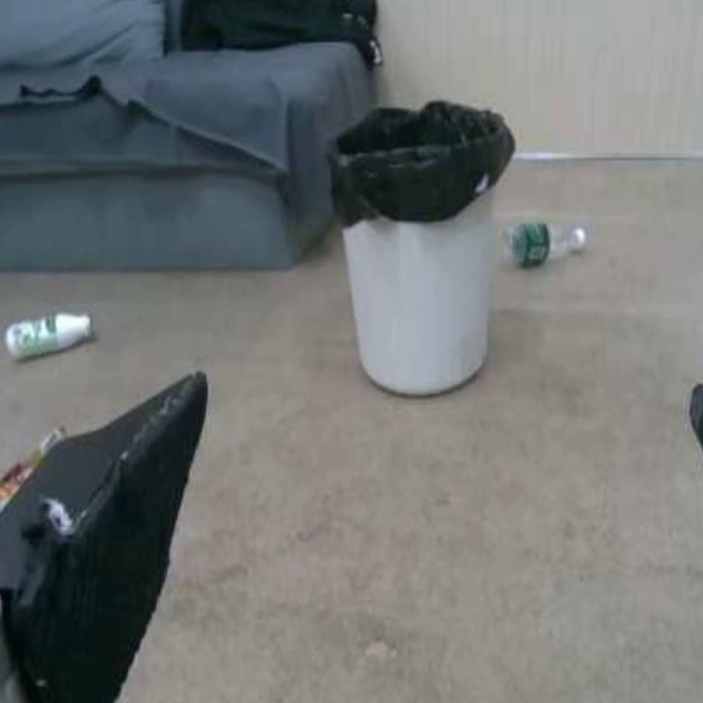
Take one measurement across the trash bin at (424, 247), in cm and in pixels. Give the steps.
Real size ~ 21.2 cm
Opposite edges: (344, 237), (496, 257)
Size in pixels = sqrt((496 - 344)**2 + (257 - 237)**2) = 153 px
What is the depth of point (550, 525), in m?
0.626
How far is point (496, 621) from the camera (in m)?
0.545
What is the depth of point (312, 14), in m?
1.553
